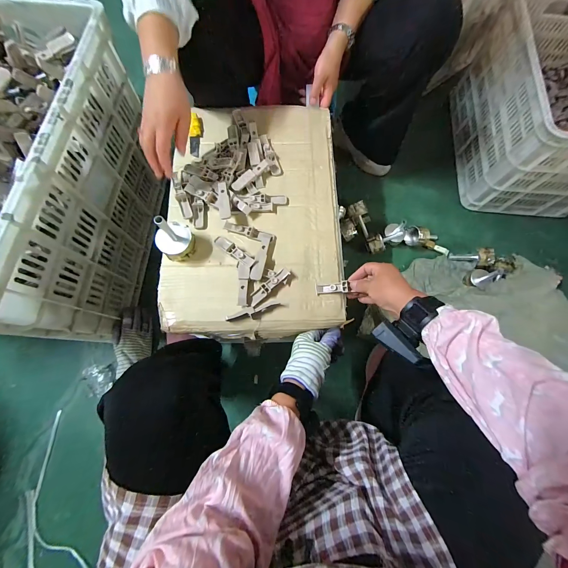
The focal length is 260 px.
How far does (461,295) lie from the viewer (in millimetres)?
693

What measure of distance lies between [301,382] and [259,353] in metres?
0.307

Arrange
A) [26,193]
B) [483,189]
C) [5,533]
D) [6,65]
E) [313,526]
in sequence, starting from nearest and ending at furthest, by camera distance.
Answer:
[313,526]
[26,193]
[6,65]
[5,533]
[483,189]

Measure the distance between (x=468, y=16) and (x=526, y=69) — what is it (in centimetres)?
32.8

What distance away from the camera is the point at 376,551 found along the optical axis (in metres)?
0.295

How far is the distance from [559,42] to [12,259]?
4.986 feet

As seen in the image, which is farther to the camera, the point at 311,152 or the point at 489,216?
the point at 489,216

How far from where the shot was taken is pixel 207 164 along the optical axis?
0.533m

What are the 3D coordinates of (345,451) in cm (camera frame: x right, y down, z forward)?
(9.8, 26.7, 41.4)

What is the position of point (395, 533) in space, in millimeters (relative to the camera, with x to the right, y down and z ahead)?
(133, 296, 308)

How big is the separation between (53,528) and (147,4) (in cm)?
106.7

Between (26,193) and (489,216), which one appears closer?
(26,193)

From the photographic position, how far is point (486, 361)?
0.267 metres

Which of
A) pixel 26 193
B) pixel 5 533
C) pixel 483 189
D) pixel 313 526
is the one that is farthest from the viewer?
pixel 483 189

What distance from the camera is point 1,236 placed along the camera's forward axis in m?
0.391

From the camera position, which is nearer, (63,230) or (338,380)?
(63,230)

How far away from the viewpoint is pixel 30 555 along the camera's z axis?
58.6 centimetres

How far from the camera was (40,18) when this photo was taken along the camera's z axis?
1.739ft

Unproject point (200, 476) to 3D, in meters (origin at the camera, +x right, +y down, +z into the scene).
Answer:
(-0.089, 0.205, 0.277)

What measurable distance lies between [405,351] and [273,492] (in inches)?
9.43

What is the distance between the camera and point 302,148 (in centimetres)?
57.4

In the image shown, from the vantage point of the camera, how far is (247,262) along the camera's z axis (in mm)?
474

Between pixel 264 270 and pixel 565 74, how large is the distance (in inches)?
46.88
